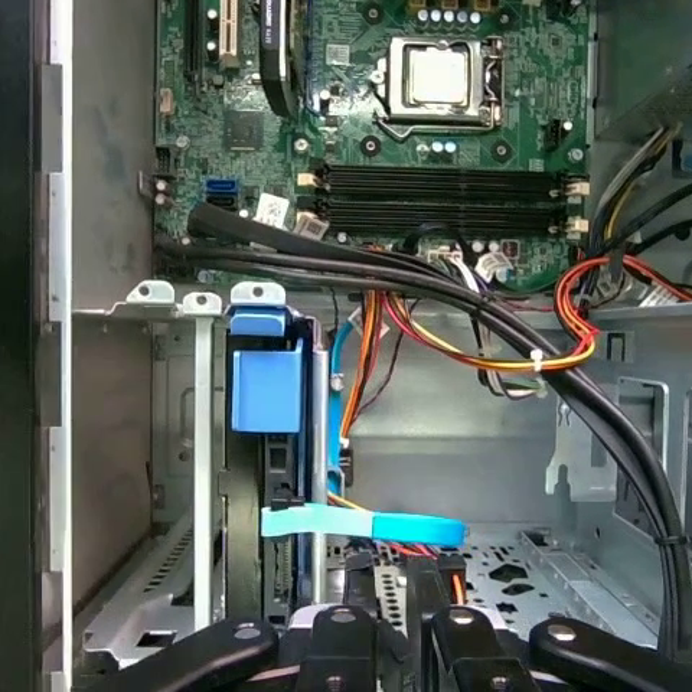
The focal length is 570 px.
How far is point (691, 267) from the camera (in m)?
0.344
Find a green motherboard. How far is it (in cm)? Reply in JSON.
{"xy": [221, 136], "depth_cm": 31.9}
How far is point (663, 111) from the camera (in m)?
0.295
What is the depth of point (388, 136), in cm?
32.4
